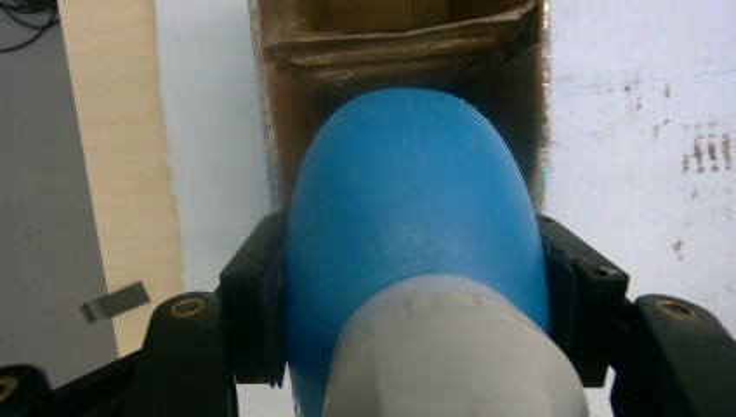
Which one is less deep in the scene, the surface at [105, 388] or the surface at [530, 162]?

The surface at [105, 388] is closer to the camera.

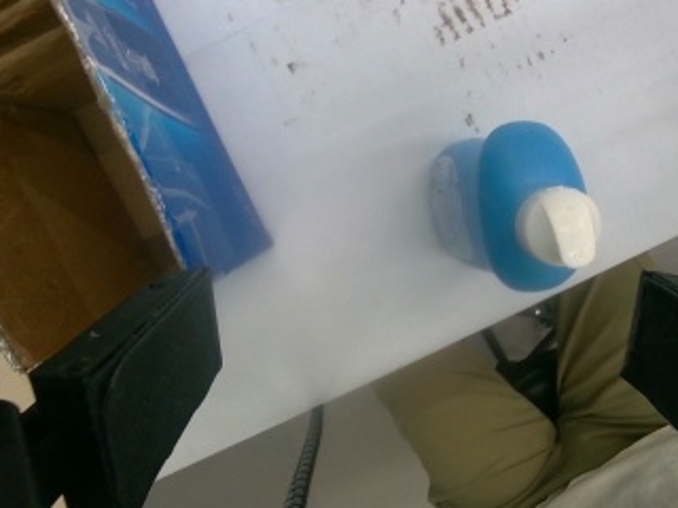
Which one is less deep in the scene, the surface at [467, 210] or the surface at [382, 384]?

The surface at [467, 210] is closer to the camera.

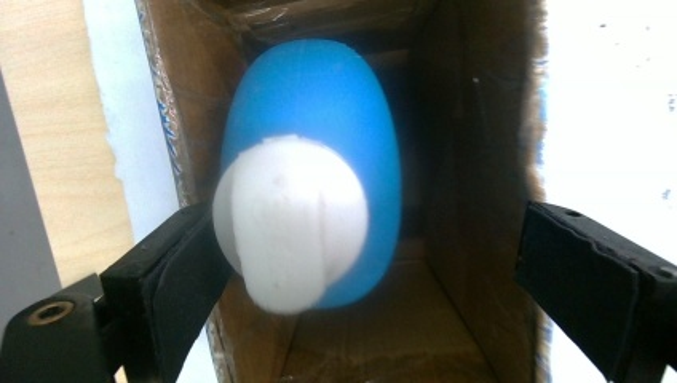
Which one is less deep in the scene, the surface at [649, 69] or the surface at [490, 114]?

The surface at [490, 114] is closer to the camera.

